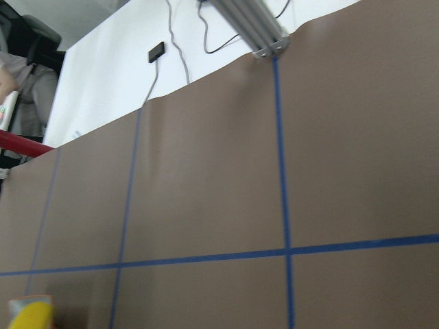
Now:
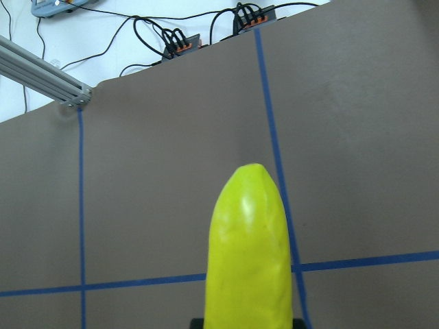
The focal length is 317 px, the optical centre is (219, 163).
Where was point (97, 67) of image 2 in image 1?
hidden
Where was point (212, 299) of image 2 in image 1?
out of view
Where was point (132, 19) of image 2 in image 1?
out of view
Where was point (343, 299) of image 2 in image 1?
out of view
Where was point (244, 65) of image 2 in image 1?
out of view
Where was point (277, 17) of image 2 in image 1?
out of view
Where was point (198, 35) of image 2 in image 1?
out of view
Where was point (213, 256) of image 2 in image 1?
out of view
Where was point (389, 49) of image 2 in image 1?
out of view
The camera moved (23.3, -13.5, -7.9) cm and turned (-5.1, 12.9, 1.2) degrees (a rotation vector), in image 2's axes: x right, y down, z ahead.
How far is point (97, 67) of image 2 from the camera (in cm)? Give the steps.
Match in image 1: hidden, so can't triangulate
Depth ≈ 84.5 cm
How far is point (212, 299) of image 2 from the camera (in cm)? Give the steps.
Match in image 1: out of view, so can't triangulate
Depth ≈ 13.4 cm
